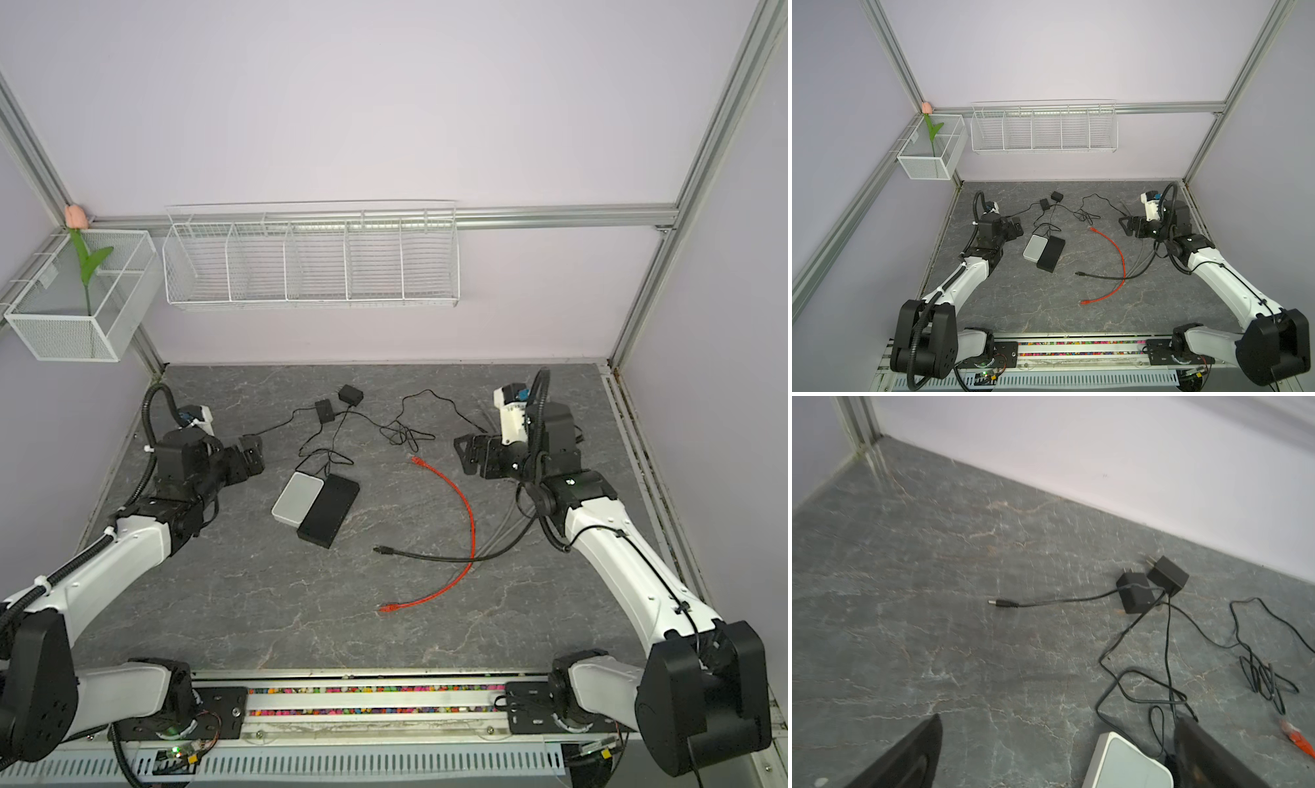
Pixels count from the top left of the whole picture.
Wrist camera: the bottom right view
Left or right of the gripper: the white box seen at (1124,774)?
right
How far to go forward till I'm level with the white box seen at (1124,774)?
0.058 meters
